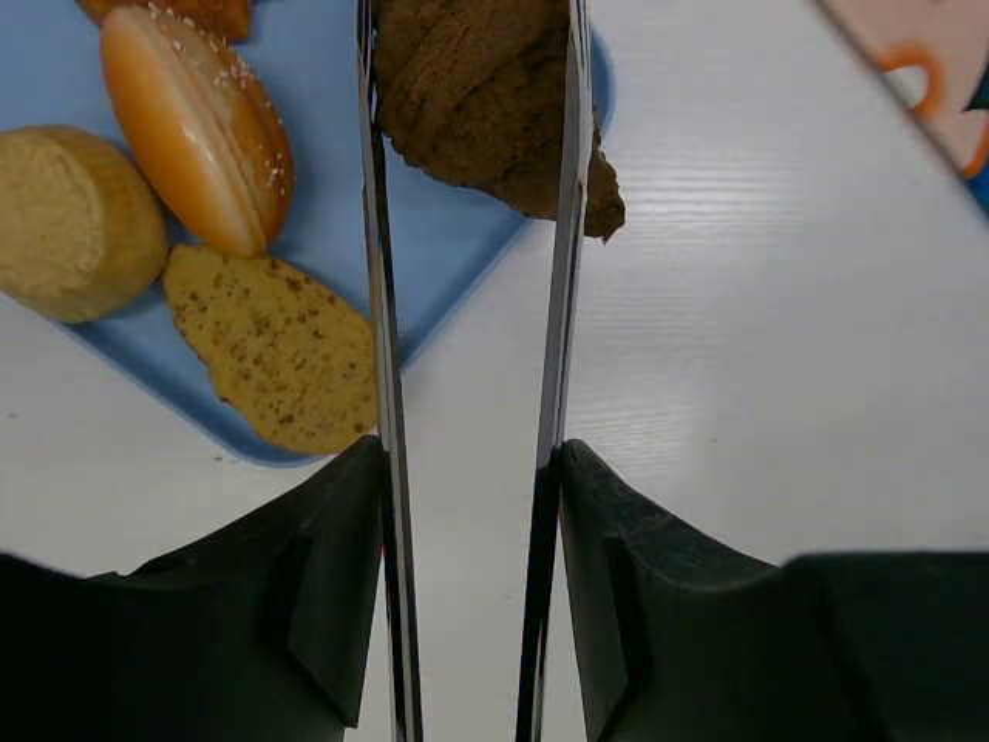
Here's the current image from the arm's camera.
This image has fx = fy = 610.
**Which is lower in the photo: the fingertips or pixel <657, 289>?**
The fingertips.

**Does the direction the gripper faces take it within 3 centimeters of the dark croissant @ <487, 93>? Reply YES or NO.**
NO.

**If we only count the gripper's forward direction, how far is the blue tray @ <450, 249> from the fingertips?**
Roughly 11.7 centimeters.

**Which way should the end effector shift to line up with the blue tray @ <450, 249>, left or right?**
Left.

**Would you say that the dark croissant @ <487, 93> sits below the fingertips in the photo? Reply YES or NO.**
NO.

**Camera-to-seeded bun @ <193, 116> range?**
Roughly 18.3 centimeters.

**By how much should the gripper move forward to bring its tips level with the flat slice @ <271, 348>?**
Roughly 7.2 centimeters.

